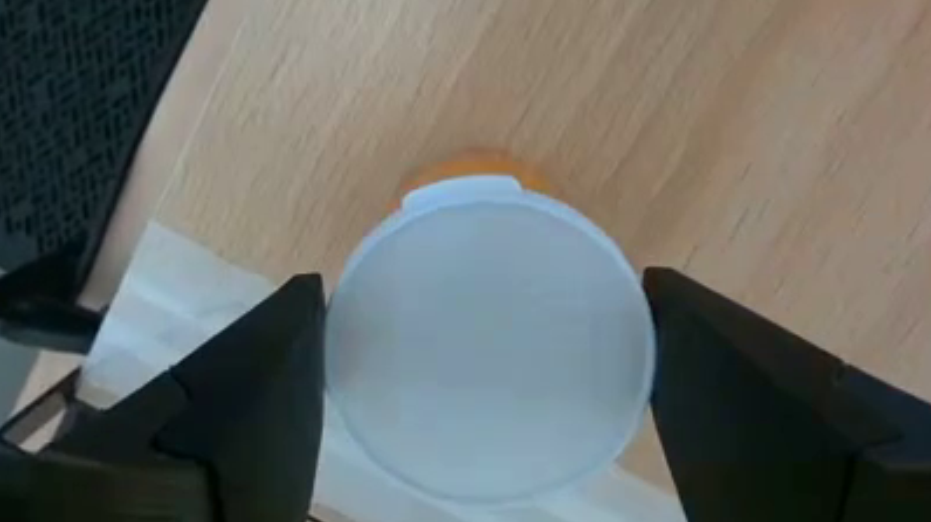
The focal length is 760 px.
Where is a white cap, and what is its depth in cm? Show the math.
Location: (490, 326)
Opposite edges: (373, 232), (606, 465)
Apparent size = √((606 − 373)² + (465 − 232)²) = 330 px
Real size ≈ 4.4 cm
Depth = focal length × real size / apparent size = 760 × 4.4 / 330 = 10.1 cm
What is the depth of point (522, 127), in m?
0.158
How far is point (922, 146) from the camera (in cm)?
15.1
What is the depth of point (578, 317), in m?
0.096
